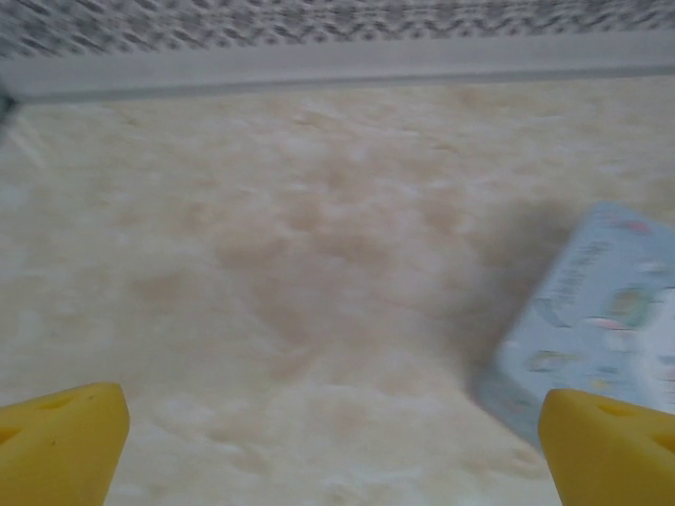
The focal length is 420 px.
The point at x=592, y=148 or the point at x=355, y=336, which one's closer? The point at x=355, y=336
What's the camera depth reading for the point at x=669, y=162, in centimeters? 44.0 cm
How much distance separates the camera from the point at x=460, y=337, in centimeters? 33.6 cm
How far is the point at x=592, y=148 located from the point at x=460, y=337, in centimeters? 28.7 cm
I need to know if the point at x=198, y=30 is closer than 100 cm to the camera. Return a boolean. True
